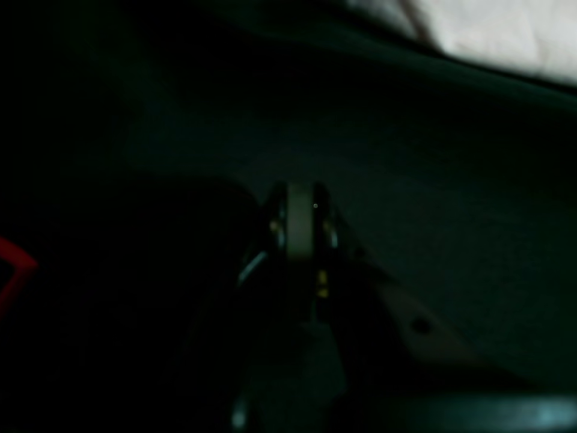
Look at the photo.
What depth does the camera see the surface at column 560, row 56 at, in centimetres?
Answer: 12.0 cm
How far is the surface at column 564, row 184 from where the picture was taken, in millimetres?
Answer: 123 mm
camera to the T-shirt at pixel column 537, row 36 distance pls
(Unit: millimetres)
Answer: 121 mm
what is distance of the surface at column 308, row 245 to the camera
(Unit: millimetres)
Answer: 100 mm
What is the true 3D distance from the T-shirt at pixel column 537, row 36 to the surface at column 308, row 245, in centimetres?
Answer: 12.0 cm
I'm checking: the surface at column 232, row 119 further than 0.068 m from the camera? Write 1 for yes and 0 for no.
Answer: 1
